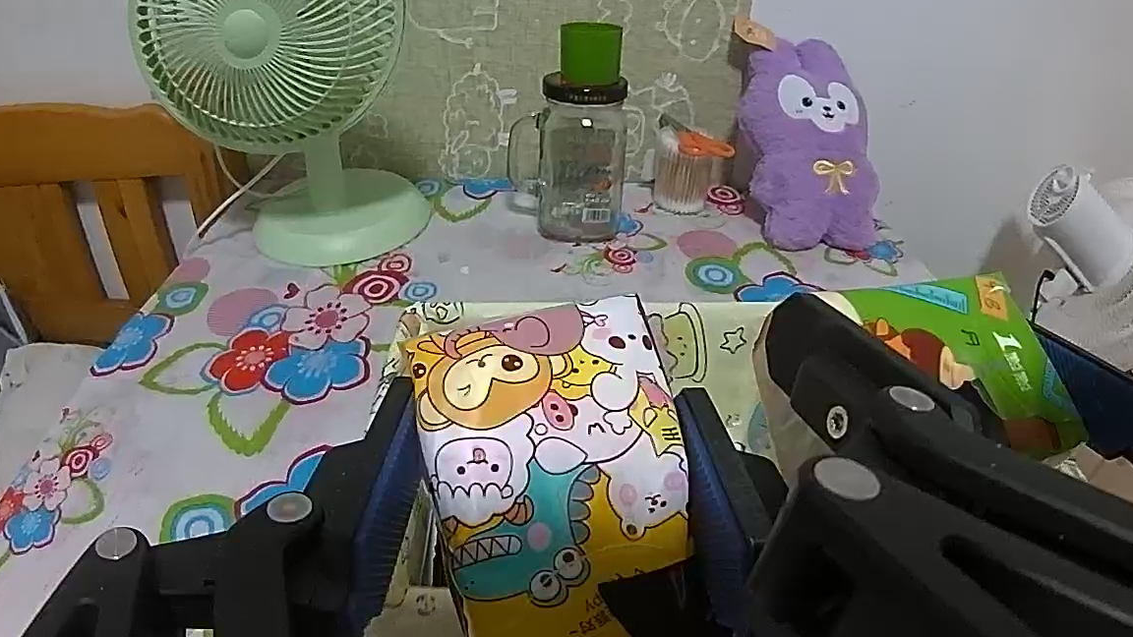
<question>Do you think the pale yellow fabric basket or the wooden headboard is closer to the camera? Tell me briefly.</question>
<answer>The pale yellow fabric basket is nearer.</answer>
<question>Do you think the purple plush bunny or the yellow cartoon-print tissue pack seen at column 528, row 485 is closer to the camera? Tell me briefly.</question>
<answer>The yellow cartoon-print tissue pack is nearer.</answer>
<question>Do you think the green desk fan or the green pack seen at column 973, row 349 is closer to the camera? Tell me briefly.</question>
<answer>The green pack is nearer.</answer>
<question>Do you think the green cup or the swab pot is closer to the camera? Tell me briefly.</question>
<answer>The green cup is nearer.</answer>
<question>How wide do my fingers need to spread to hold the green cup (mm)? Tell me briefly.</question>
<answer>Somewhere near 50 mm.</answer>
